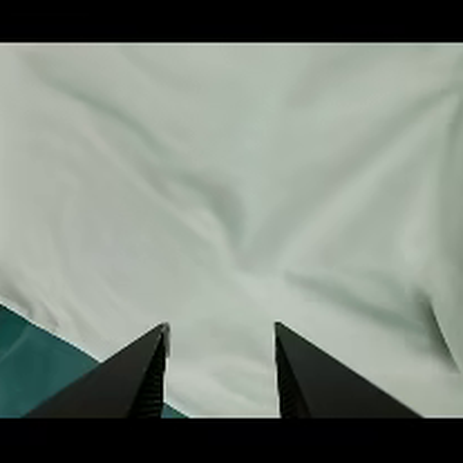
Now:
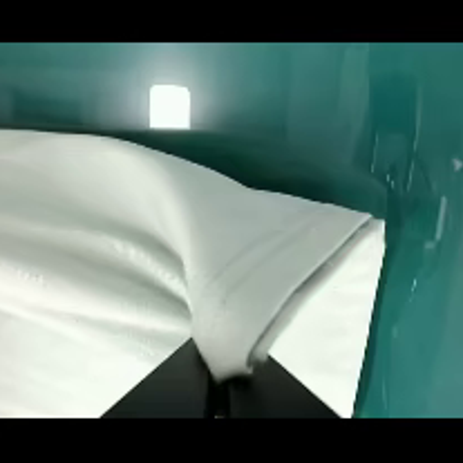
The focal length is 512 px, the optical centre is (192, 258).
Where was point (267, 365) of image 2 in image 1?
on the gripper
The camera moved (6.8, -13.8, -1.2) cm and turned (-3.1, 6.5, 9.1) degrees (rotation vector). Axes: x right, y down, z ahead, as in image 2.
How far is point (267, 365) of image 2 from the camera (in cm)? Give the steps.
Same point in image 1: it moves with the camera, so can't triangulate
Depth by eye ≈ 12.9 cm
